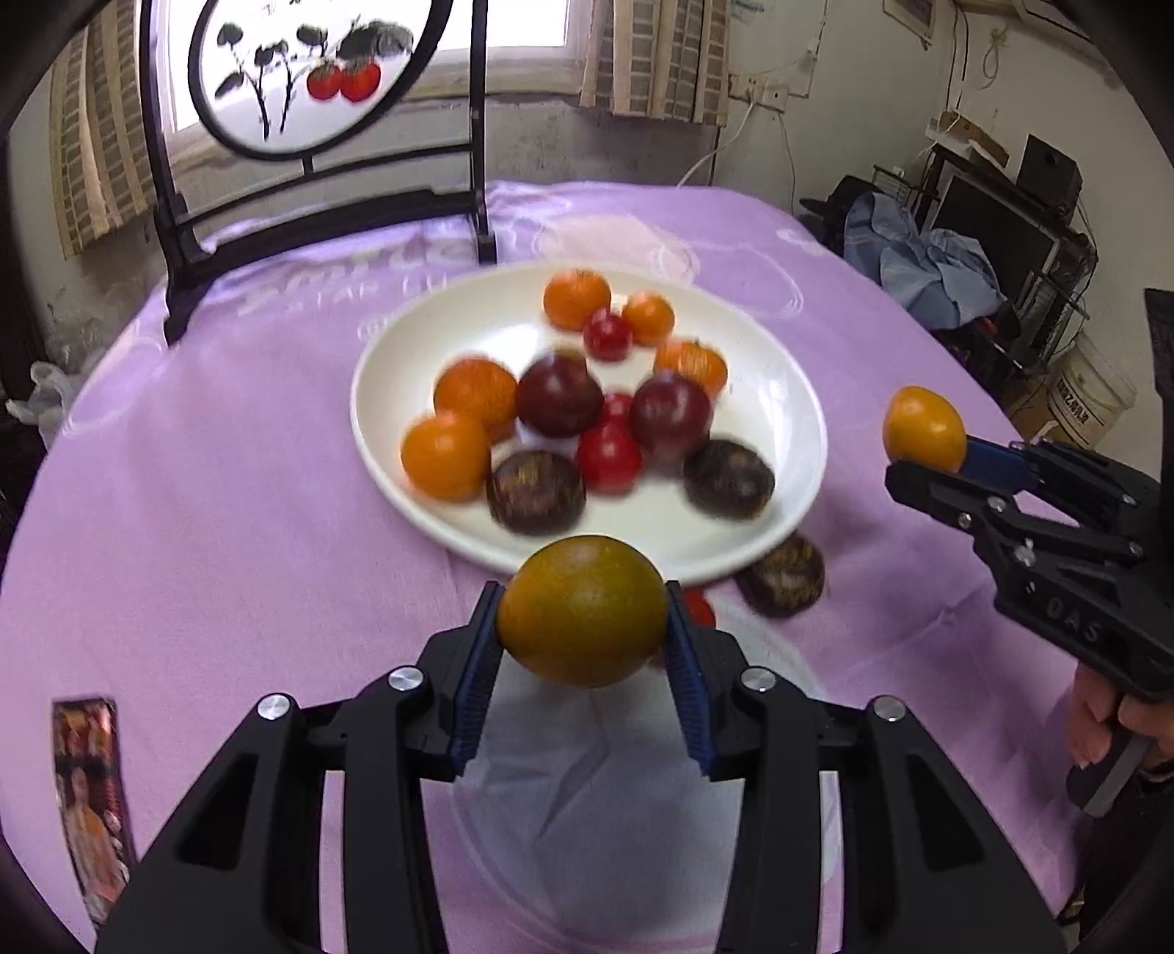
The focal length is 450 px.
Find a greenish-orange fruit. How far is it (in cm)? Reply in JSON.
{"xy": [584, 611], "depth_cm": 9.4}
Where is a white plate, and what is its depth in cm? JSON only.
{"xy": [778, 412], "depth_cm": 25.0}
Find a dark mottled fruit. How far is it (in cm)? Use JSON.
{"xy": [782, 577], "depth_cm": 17.4}
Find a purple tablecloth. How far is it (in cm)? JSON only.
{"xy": [221, 514], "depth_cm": 18.9}
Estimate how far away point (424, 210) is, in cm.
37.5
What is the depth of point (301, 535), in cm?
19.0
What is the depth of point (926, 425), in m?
0.128
